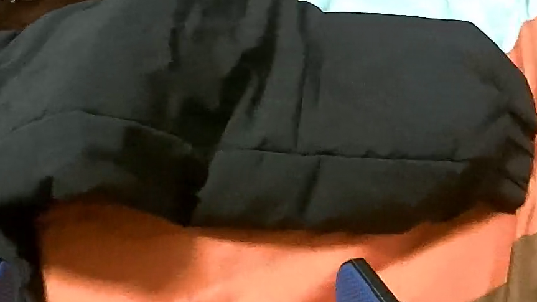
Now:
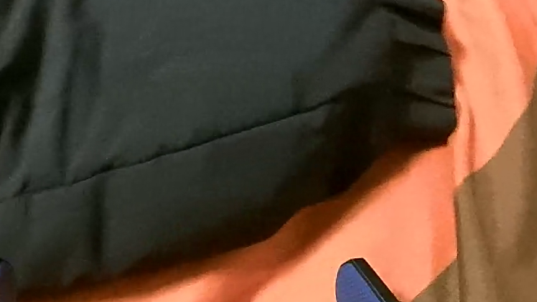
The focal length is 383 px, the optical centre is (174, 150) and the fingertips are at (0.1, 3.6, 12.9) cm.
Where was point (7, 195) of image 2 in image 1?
[242, 146]
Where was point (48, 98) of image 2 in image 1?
[287, 87]
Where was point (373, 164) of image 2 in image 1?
[470, 210]
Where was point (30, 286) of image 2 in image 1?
[240, 217]
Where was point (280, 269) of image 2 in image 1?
[398, 258]
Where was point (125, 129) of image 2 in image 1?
[343, 131]
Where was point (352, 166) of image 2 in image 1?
[460, 206]
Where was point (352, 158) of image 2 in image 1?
[462, 201]
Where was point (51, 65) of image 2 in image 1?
[283, 62]
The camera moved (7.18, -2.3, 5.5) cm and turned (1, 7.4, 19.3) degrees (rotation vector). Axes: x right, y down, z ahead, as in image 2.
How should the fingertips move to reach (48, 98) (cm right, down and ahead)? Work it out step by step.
Match in image 1: (287, 87)
Lens distortion: small
Without the rotation = (287, 87) rotated by (-1, -7.4, -19.3) degrees = (211, 71)
Disparity in x = 211 - 48 = 163 px
Pixels from centre = 211 - 174 = 37 px
Depth = (focal length * move right - pixels from centre * move ahead) / disparity = (383 * 7.18 - 37 * 5.5) / 163 = (2749.94 - 203.5) / 163 = 2546.44 / 163 = 15.6 cm
Right of the camera: about -5.4 cm
Down from the camera: about -2.2 cm
Offset = (right, down, depth) - fingertips = (-5.4, -2.2, 15.6) - (0.1, 3.6, 12.9) = (-5.5, -5.8, 2.7) cm
Between the fingers? no
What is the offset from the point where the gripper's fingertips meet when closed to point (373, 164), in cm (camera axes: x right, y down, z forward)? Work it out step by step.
Match in image 1: (470, 210)
Lens distortion: too large to triangulate
Depth: about 14.8 cm
Right of the camera: about 8.5 cm
Down from the camera: about 0.6 cm
Offset = (right, down, depth) - fingertips = (8.5, 0.6, 14.8) - (0.1, 3.6, 12.9) = (8.4, -3.0, 1.9) cm
Between the fingers? no
